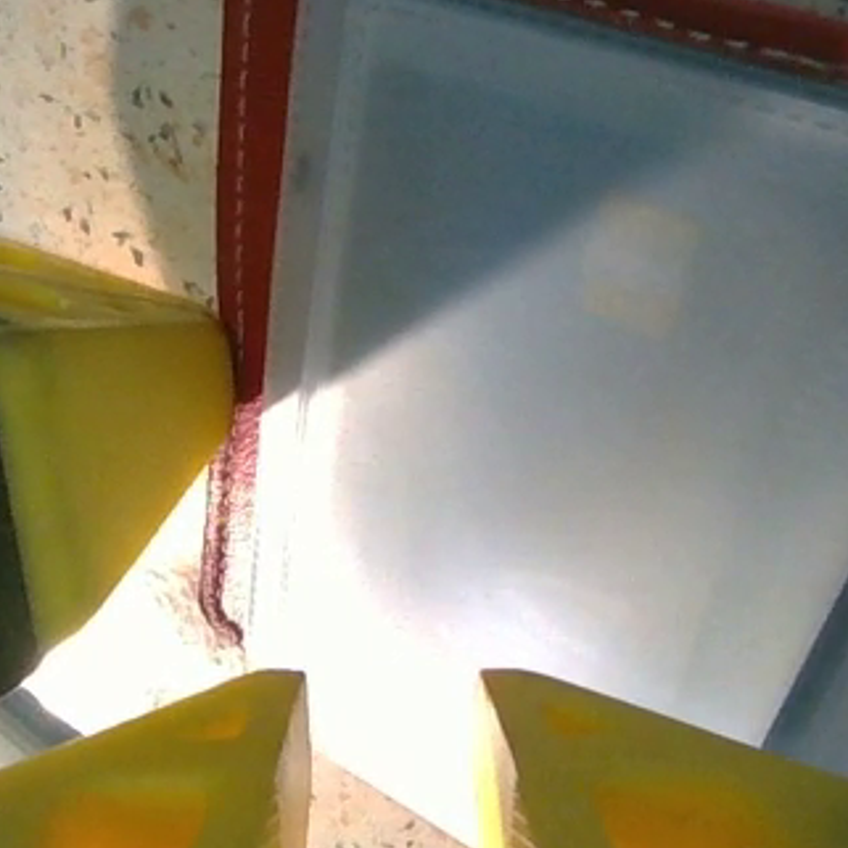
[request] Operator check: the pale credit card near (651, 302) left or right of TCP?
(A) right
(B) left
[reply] A
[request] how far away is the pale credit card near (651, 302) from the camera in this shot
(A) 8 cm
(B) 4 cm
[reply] A
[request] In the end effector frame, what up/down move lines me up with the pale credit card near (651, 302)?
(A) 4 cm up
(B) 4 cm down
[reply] A
